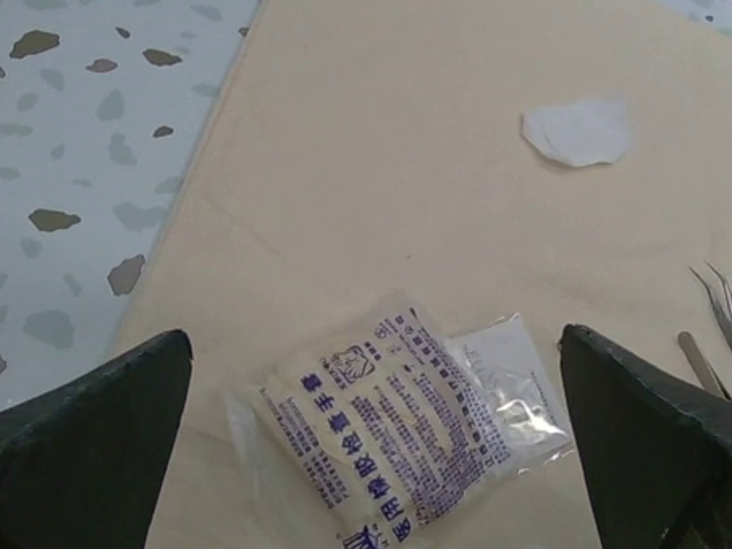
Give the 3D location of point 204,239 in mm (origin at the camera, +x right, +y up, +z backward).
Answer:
(-72, 16, -289)

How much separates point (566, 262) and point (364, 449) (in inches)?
6.55

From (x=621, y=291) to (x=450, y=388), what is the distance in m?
0.138

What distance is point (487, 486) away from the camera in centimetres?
27.4

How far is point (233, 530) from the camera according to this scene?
242 mm

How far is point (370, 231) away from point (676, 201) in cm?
21.1

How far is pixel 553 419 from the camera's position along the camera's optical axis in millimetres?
297

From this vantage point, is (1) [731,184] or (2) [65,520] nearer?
(2) [65,520]

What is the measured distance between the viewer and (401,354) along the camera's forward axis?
26.7 cm

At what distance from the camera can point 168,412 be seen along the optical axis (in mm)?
139

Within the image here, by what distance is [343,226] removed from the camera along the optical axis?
31.1cm

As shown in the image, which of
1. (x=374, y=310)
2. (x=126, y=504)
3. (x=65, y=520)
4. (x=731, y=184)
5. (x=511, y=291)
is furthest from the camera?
(x=731, y=184)

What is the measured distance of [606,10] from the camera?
459 mm

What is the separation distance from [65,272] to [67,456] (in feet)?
0.628

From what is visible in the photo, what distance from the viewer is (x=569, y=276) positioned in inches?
13.30

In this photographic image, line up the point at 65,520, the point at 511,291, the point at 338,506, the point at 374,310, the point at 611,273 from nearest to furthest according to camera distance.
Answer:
the point at 65,520
the point at 338,506
the point at 374,310
the point at 511,291
the point at 611,273

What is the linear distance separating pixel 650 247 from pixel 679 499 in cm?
30.7

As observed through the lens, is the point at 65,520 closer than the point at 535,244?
Yes

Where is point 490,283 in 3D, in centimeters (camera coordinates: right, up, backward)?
(6.4, -0.4, -32.1)

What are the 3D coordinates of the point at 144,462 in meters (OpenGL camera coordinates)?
(-0.042, -0.036, -0.125)

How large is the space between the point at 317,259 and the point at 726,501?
23.8cm

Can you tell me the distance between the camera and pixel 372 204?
1.056ft

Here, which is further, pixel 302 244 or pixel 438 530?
pixel 302 244
